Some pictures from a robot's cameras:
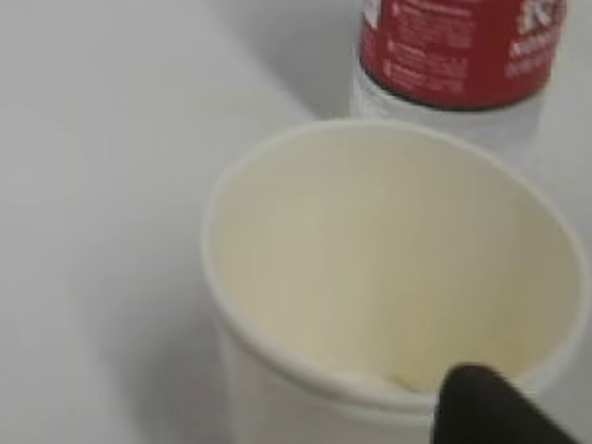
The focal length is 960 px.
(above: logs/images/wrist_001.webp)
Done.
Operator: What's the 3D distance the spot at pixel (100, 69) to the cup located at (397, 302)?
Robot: Roughly 7.2 inches.
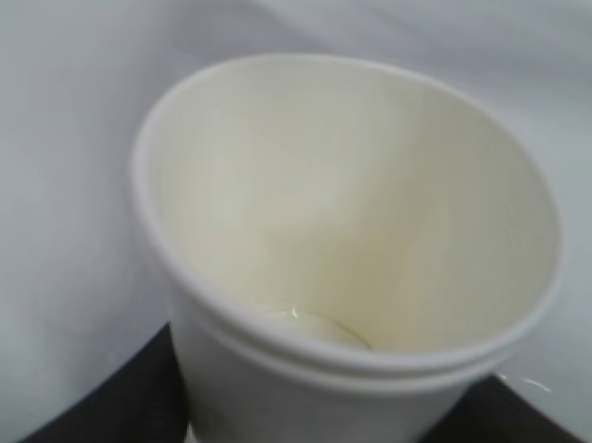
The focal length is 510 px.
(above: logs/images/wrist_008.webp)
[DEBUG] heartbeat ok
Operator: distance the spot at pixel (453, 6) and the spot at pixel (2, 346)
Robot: Around 14.6 inches, point to point.
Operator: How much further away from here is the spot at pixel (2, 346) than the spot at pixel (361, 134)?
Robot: Around 2.2 inches, I think.
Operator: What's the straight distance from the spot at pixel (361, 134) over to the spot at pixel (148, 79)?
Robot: ~7.8 inches
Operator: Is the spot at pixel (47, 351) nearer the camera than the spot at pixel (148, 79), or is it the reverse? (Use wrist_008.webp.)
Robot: Should be the spot at pixel (47, 351).
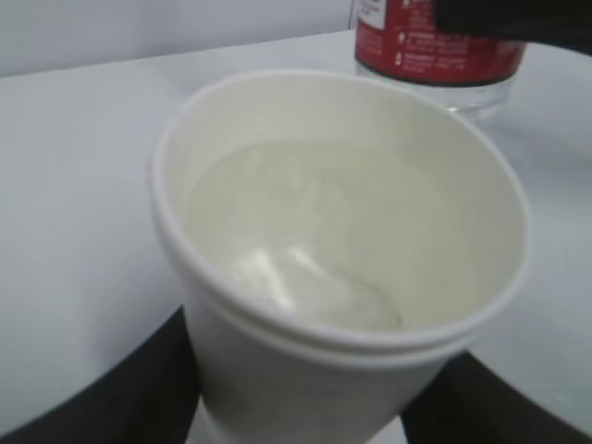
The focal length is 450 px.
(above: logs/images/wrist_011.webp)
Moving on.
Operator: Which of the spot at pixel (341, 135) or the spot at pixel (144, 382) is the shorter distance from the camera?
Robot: The closer one is the spot at pixel (144, 382).
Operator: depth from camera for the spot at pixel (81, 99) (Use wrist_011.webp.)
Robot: It's about 12.5 inches away.
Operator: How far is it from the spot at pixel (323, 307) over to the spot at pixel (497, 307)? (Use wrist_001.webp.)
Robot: Close to 1.8 inches.
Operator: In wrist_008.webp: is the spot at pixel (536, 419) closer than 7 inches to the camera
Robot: Yes.
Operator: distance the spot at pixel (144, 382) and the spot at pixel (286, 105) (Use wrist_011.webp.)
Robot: Straight line: 2.5 inches.
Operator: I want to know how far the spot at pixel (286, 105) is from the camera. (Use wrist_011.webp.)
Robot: That's 4.1 inches.
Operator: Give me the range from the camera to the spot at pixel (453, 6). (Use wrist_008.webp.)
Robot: It's 15.4 inches away.
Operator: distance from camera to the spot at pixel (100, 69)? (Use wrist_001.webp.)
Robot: Depth: 14.5 inches.
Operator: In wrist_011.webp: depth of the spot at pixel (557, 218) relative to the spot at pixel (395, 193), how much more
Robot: Around 6.0 inches deeper.
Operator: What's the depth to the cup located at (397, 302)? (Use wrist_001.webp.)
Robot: Maybe 9.3 inches.
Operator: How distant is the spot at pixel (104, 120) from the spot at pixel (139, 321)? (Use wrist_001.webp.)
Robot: Roughly 3.9 inches in a straight line.
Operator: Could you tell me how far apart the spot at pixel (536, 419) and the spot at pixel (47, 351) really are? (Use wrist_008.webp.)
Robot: Around 5.7 inches, point to point.
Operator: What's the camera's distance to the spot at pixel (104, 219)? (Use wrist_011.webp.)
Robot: Looks like 8.7 inches.
